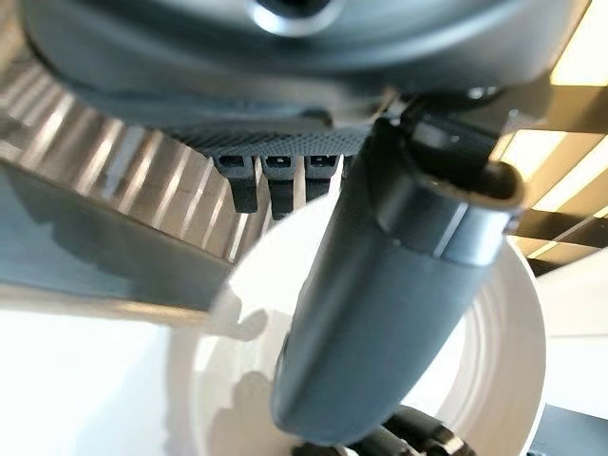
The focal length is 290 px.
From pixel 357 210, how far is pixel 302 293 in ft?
0.092

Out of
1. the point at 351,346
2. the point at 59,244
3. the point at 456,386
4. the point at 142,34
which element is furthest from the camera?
the point at 456,386

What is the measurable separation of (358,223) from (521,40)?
0.039m

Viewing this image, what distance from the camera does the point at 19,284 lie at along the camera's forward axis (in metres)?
0.088

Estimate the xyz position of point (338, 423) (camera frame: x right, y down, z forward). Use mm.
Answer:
(6, 51, 80)

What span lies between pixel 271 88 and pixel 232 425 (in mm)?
153

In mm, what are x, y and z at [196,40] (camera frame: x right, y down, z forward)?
(-18, -29, 42)

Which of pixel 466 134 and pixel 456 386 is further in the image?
pixel 456 386

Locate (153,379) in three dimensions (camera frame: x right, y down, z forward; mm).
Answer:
(-79, 69, 142)

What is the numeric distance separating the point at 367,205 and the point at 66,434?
0.140 meters

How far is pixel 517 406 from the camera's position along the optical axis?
0.167m

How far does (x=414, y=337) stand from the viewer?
0.063m

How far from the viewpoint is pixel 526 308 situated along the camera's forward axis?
16.2 centimetres

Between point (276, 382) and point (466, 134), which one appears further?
point (276, 382)

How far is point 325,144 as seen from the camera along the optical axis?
81 millimetres

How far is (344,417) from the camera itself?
7.9 centimetres

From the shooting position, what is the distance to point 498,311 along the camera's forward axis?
0.177 m

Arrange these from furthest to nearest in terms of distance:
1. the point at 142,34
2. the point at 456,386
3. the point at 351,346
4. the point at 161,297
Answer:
the point at 456,386 > the point at 161,297 > the point at 351,346 > the point at 142,34

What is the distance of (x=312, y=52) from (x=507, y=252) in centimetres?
15.7

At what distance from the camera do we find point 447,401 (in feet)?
0.652

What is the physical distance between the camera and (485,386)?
188 millimetres

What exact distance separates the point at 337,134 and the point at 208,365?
11.1cm

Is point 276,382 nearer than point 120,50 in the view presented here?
No
